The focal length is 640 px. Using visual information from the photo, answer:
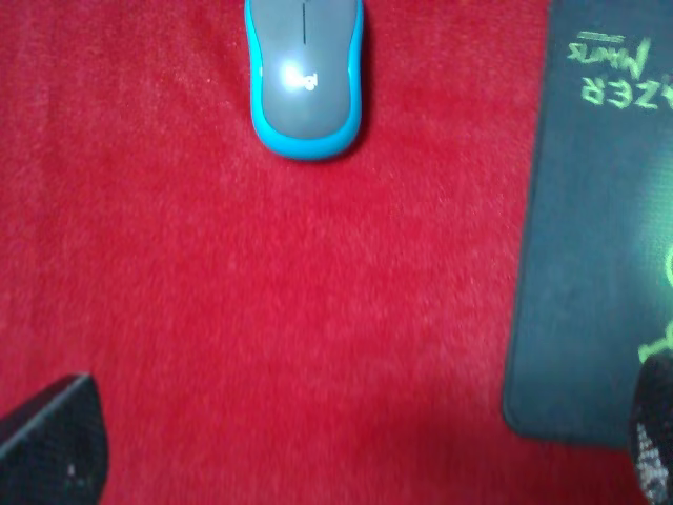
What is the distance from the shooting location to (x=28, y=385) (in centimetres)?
32.6

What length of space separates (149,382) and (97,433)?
0.228 metres

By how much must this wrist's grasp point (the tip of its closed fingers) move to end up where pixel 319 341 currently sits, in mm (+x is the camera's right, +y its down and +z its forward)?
(-16, 15, 212)

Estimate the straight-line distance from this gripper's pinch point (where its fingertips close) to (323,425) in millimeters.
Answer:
222

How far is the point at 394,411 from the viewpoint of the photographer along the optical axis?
33.9 centimetres

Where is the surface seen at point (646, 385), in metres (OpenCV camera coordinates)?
(0.055, 0.024, 0.118)

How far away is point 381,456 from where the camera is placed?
0.339 metres

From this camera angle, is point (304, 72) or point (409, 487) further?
point (409, 487)

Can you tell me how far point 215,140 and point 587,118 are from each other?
197mm

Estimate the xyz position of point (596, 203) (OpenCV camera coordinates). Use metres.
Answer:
(0.135, -0.028, 0.343)

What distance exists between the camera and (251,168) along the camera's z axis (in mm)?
333

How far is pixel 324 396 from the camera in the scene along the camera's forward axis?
33.7cm

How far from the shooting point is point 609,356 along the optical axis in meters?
0.344

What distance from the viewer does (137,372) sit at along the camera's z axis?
1.082 ft

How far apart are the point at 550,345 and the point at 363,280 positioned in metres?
0.106

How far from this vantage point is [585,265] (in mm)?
342

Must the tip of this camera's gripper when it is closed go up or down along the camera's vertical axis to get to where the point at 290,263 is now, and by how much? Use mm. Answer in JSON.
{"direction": "up", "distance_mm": 26}

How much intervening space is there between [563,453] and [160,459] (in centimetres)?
21.3

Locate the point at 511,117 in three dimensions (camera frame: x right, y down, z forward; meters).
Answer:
(0.090, -0.074, 0.342)

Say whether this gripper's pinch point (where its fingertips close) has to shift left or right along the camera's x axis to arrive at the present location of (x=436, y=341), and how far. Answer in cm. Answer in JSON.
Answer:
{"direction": "right", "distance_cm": 4.7}

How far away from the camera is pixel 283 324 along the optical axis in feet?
1.098

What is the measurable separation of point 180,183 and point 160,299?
0.199ft

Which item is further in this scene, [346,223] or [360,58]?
[346,223]

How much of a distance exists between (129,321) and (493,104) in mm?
222
